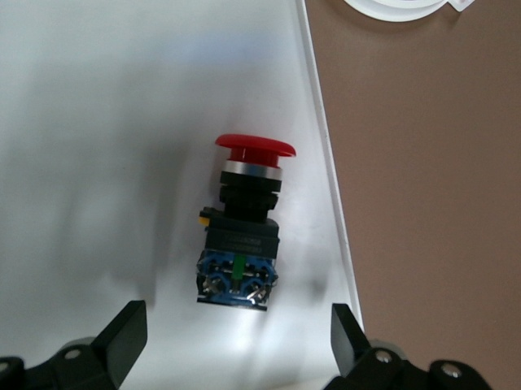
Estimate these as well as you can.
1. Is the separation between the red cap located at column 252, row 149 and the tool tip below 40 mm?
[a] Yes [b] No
[b] No
